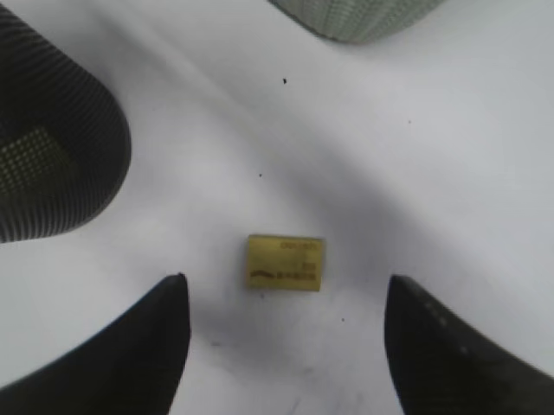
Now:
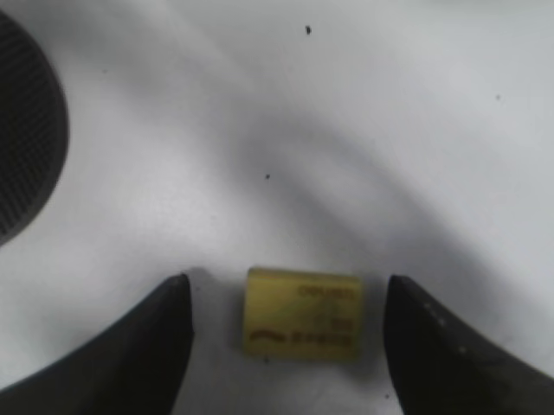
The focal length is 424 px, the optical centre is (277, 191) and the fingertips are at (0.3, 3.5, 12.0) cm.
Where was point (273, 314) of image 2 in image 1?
[265, 260]
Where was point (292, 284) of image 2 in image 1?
[276, 241]
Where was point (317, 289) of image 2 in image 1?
[292, 244]
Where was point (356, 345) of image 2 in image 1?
[318, 279]
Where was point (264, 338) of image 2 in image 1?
[259, 276]
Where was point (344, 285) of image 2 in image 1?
[310, 241]
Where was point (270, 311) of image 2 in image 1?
[263, 259]
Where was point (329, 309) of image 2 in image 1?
[300, 257]
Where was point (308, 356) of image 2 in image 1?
[288, 287]
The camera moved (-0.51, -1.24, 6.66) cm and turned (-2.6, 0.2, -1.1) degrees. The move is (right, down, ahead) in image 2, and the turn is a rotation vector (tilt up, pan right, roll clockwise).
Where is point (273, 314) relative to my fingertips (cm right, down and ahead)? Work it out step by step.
Same point in image 1: (265, 260)
Lens distortion: small
Without the rotation = (265, 260) rotated by (2.6, -0.2, 1.1) degrees = (262, 240)
Shift in y = 240 - 314 = -74 px
Pixels from centre = 240 - 191 = 49 px
Depth = (focal length × move down - pixels from centre × move ahead) / shift = (424 × (-1.24) - 49 × 6.66) / (-74) = (-525.76 - 326.34) / (-74) = -852.1 / (-74) = 11.5 cm
Right of the camera = (x - centre x) × depth / focal length = (273 - 277) × 11.5 / 424 = -0.1 cm
Down from the camera = (y - centre y) × depth / focal length = (314 - 191) × 11.5 / 424 = 3.3 cm
From the fingertips = (right, down, depth) - fingertips = (-0.1, 3.3, 11.5) - (0.3, 3.5, 12.0) = (-0.4, -0.2, -0.5) cm
Between the fingers? yes
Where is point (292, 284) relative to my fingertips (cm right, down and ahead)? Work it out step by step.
Same point in image 1: (276, 241)
Lens distortion: small
Without the rotation = (276, 241) rotated by (2.6, -0.2, 1.1) degrees = (274, 222)
Shift in y = 222 - 284 = -62 px
Pixels from centre = 222 - 191 = 31 px
Depth = (focal length × move down - pixels from centre × move ahead) / shift = (424 × (-1.24) - 31 × 6.66) / (-62) = (-525.76 - 206.46) / (-62) = -732.22 / (-62) = 11.8 cm
Right of the camera = (x - centre x) × depth / focal length = (292 - 277) × 11.8 / 424 = 0.4 cm
Down from the camera = (y - centre y) × depth / focal length = (284 - 191) × 11.8 / 424 = 2.6 cm
From the fingertips = (right, down, depth) - fingertips = (0.4, 2.6, 11.8) - (0.3, 3.5, 12.0) = (0.1, -0.9, -0.2) cm
Between the fingers? yes
